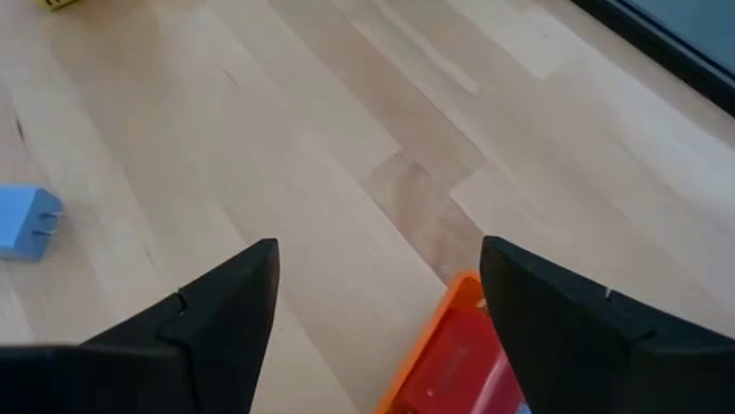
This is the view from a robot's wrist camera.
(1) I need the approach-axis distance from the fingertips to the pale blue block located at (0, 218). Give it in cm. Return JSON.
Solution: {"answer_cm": 15.3}
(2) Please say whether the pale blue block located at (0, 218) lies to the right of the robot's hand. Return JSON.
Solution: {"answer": false}
